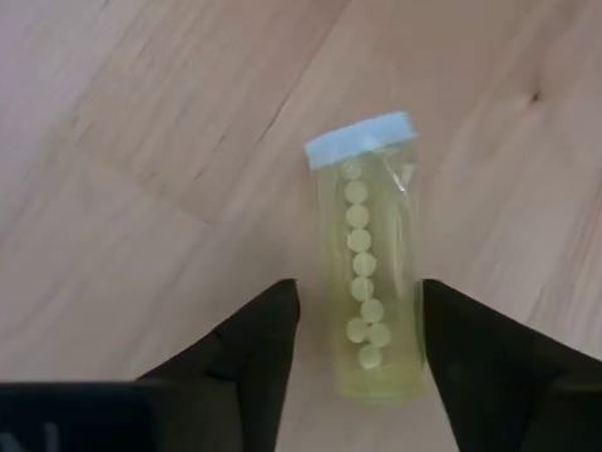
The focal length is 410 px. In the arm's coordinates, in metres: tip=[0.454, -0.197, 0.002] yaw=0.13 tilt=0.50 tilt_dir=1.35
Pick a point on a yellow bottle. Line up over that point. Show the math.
Yellow bottle: at (370, 263)
Spot straight below the gripper: (351, 301)
Offset right in the image ≈ 0.005 m
Offset up in the image ≈ 0.010 m
Image right, in the arm's axes = (cos(yaw), sin(yaw)) = (cos(0.13), sin(0.13)) = (0.992, 0.130)
Image up, in the arm's axes = (-sin(yaw), cos(yaw)) = (-0.130, 0.992)
Move = offset right × image right + offset up × image up = 0.005 × (0.992, 0.130) + 0.010 × (-0.130, 0.992) = (0.004, 0.011) m
Target = tip + move = (0.454, -0.197) + (0.004, 0.011) = (0.458, -0.186) m
Distance to move = √(0.004² + 0.011²) = 0.012 m
Lined up already (within 0.02 m)? 0.012 < 0.02, so yes
